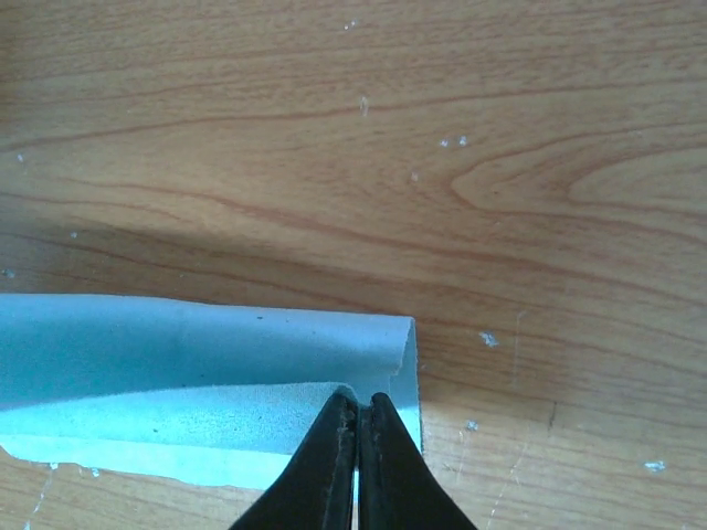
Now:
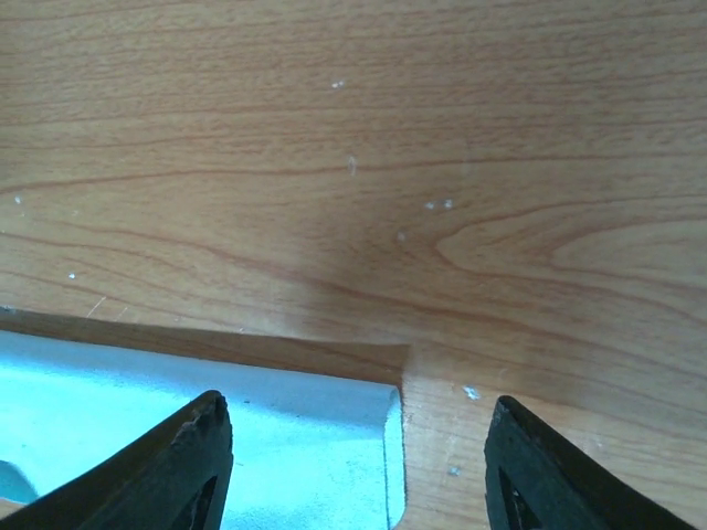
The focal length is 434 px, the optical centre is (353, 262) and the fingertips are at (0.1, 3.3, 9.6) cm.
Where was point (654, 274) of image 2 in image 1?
[675, 204]
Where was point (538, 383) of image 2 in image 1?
[559, 325]
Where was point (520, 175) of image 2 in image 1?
[535, 107]
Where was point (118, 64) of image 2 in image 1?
[127, 14]
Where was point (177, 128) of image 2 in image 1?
[186, 76]
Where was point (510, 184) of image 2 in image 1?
[526, 118]
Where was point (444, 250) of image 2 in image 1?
[459, 188]
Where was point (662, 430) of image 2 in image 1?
[689, 370]
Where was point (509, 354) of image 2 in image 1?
[528, 296]
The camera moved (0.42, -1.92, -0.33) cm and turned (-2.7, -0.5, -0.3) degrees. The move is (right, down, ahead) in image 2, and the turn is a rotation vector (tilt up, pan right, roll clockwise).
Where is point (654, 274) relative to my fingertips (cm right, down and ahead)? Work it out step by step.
Match in image 1: (675, 204)
Lens distortion: small
Corrected for the turn = (675, 204) rotated by (2.7, 0.5, 0.3) degrees = (684, 184)
Shift in y = 184 − 274 = -90 px
Pixels from centre = 184 − 262 = -78 px
Depth = (focal length × move down − pixels from centre × move ahead) ÷ shift = (434 × (-1.92) − (-78) × (-0.33)) ÷ (-90) = (-833.28 − 25.74) ÷ (-90) = -859.02 ÷ (-90) = 9.5 cm
Right of the camera = (x − centre x) × depth ÷ focal length = (654 − 353) × 9.5 ÷ 434 = 6.6 cm
Down from the camera = (y − centre y) × depth ÷ focal length = (274 − 262) × 9.5 ÷ 434 = 0.3 cm
From the fingertips = (right, down, depth) − fingertips = (6.6, 0.3, 9.5) − (0.1, 3.3, 9.6) = (6.5, -3.0, -0.1) cm
If I closed now, would that point be between the fingertips? no
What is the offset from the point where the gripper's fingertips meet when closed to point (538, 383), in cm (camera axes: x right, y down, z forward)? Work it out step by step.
Match in image 1: (559, 325)
Lens distortion: small
Corrected for the turn = (559, 325) rotated by (2.7, 0.5, 0.3) degrees = (562, 306)
Shift in y = 306 − 383 = -77 px
Pixels from centre = 306 − 262 = 44 px
Depth = (focal length × move down − pixels from centre × move ahead) ÷ shift = (434 × (-1.92) − 44 × (-0.33)) ÷ (-77) = (-833.28 − (-14.52)) ÷ (-77) = -818.76 ÷ (-77) = 10.6 cm
Right of the camera = (x − centre x) × depth ÷ focal length = (538 − 353) × 10.6 ÷ 434 = 4.5 cm
Down from the camera = (y − centre y) × depth ÷ focal length = (383 − 262) × 10.6 ÷ 434 = 3.0 cm
From the fingertips = (right, down, depth) − fingertips = (4.5, 3.0, 10.6) − (0.1, 3.3, 9.6) = (4.4, -0.3, 1.0) cm
If I closed now, would that point be between the fingertips? maybe
